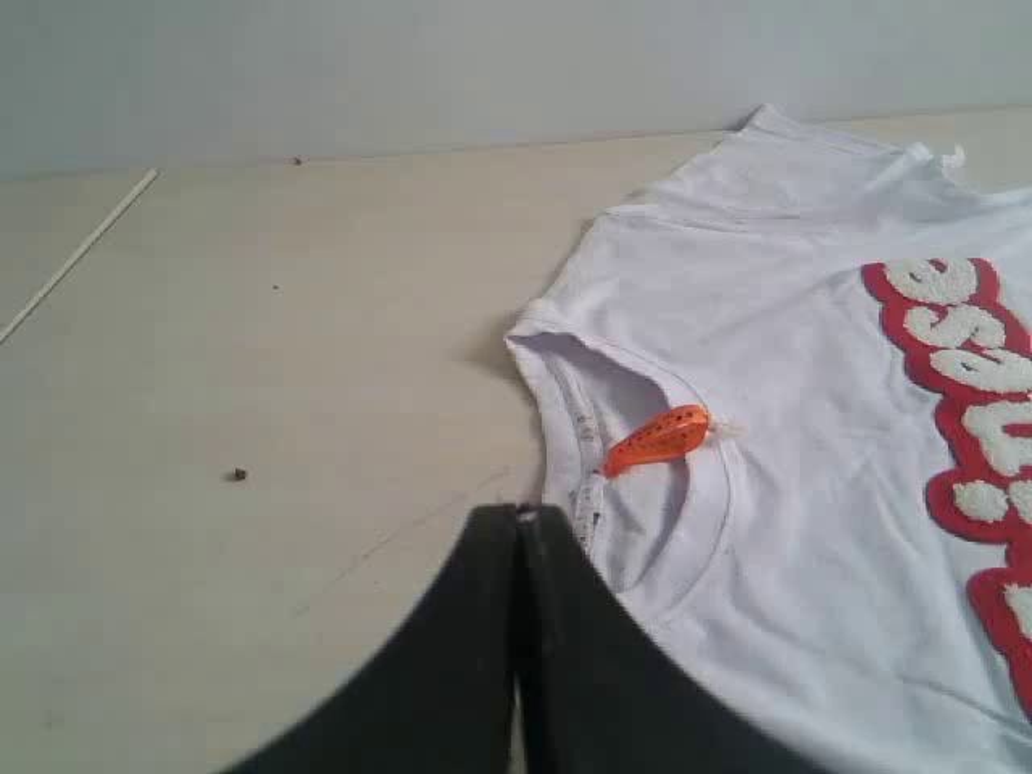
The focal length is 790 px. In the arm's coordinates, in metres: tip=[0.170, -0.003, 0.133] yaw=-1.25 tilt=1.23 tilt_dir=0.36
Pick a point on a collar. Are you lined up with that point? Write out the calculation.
Collar: pixel (573, 420)
Going straight down, the gripper lands: below the picture
Offset right in the picture ≈ 0.011 m
Offset up in the picture ≈ 0.202 m
Picture right, in the arm's axes = (cos(yaw), sin(yaw)) = (cos(-1.25), sin(-1.25)) = (0.315, -0.949)
Picture up, in the arm's axes = (-sin(yaw), cos(yaw)) = (0.949, 0.315)
Move = offset right × picture right + offset up × picture up = 0.011 × (0.315, -0.949) + 0.202 × (0.949, 0.315) = (0.195, 0.053) m
Target = tip + move = (0.170, -0.003) + (0.195, 0.053) = (0.365, 0.050) m
Distance to move = √(0.195² + 0.053²) = 0.202 m
Lined up (within 0.02 m)? 0.202 ≥ 0.02, so no
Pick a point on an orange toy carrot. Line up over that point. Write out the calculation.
Orange toy carrot: pixel (658, 437)
Going straight down, the gripper lands: below the picture
Offset right in the picture ≈ 0.047 m
Offset up in the picture ≈ 0.169 m
Picture right, in the arm's axes = (cos(yaw), sin(yaw)) = (cos(-1.25), sin(-1.25)) = (0.315, -0.949)
Picture up, in the arm's axes = (-sin(yaw), cos(yaw)) = (0.949, 0.315)
Move = offset right × picture right + offset up × picture up = 0.047 × (0.315, -0.949) + 0.169 × (0.949, 0.315) = (0.175, 0.009) m
Target = tip + move = (0.170, -0.003) + (0.175, 0.009) = (0.345, 0.006) m
Distance to move = √(0.175² + 0.009²) = 0.175 m
Lined up to begin with (within 0.02 m)? 0.175 ≥ 0.02, so no
